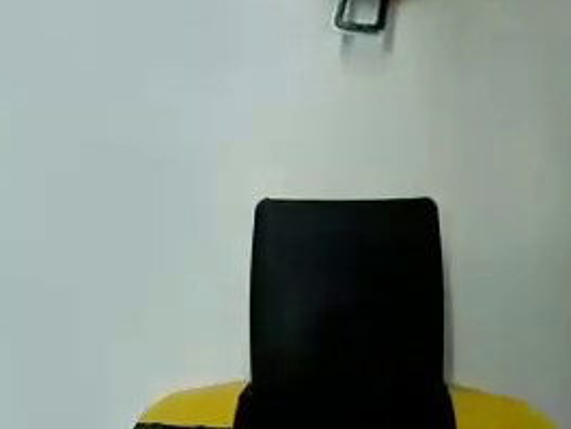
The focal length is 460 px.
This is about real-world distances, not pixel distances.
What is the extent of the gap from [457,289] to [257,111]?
0.319ft

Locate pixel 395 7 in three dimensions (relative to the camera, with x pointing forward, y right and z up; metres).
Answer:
(0.185, 0.048, 0.092)

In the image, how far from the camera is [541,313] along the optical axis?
5.05 inches

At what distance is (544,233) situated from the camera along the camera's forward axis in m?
0.138

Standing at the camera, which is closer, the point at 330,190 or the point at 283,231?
the point at 283,231

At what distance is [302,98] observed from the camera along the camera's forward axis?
0.558 ft

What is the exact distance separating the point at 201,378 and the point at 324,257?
6.0 centimetres

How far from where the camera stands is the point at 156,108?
6.98 inches

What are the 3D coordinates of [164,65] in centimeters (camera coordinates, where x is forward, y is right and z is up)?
(18.6, -5.4, 6.3)

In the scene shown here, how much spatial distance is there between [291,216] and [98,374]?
0.289 ft

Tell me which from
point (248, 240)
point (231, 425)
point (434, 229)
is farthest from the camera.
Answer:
point (248, 240)

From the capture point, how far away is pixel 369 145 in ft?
0.522

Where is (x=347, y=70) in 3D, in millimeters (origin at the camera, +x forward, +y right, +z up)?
(173, 24, 57)

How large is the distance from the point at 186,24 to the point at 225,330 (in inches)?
5.41

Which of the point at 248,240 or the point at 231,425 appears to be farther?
the point at 248,240

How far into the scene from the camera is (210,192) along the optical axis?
159mm

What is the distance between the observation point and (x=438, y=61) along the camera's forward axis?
0.559 feet

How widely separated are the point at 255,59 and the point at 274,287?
109 millimetres

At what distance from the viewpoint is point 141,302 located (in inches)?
5.78

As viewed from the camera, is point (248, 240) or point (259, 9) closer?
point (248, 240)

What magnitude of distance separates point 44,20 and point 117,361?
189 mm

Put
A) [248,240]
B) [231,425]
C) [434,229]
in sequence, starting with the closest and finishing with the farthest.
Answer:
[231,425], [434,229], [248,240]

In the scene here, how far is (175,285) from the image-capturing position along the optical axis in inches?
5.82
